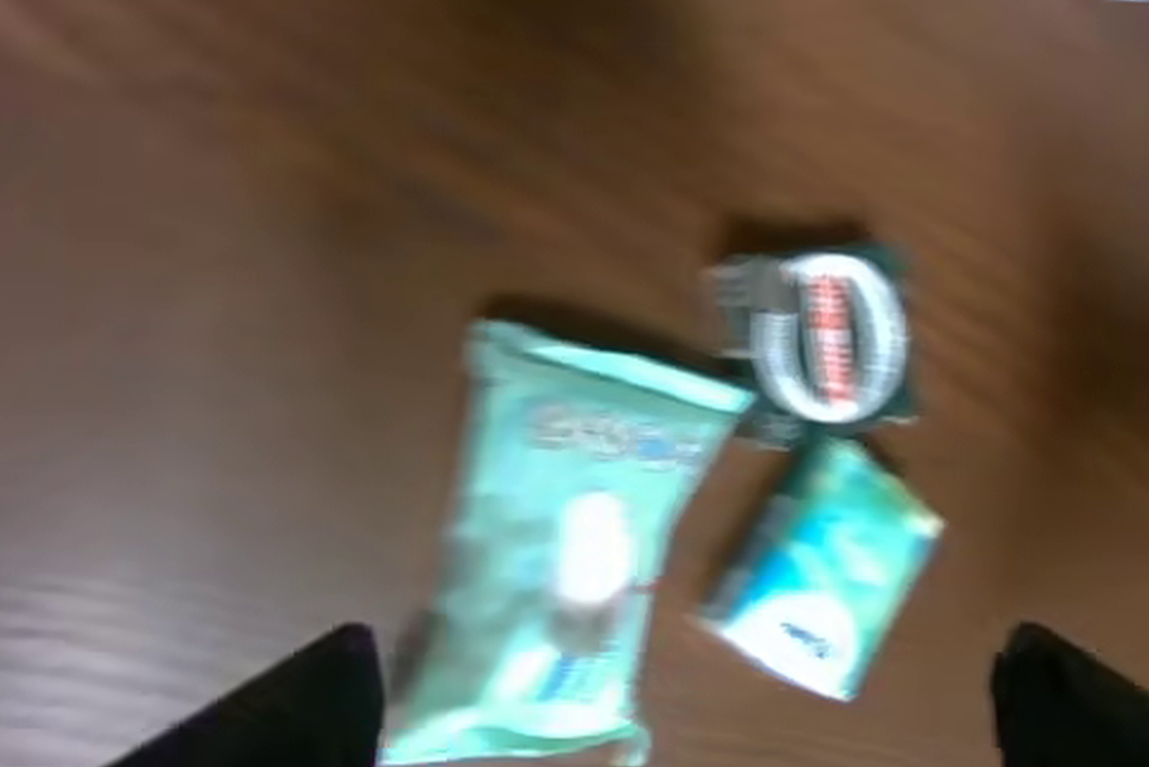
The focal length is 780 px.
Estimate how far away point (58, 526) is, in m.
0.189
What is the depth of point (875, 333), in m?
0.264
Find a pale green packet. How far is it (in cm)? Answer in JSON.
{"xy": [598, 426], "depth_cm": 22.0}
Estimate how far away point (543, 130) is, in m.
0.237
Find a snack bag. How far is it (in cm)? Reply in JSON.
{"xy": [815, 586], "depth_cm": 25.1}
